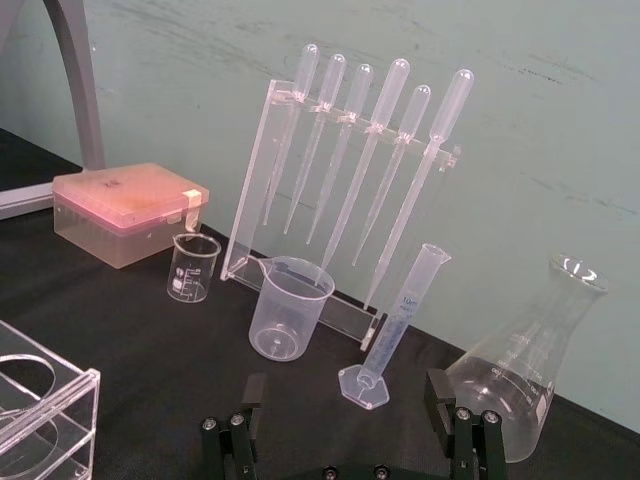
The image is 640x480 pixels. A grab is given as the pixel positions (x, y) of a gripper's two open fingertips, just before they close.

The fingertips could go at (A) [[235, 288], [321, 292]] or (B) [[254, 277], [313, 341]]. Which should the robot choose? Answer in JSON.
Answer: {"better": "B", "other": "blocked"}

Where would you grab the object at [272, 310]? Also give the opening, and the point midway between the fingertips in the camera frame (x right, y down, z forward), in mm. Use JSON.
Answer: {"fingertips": [[236, 287], [334, 322]], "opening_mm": 84, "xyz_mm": [-31, 47, 315]}

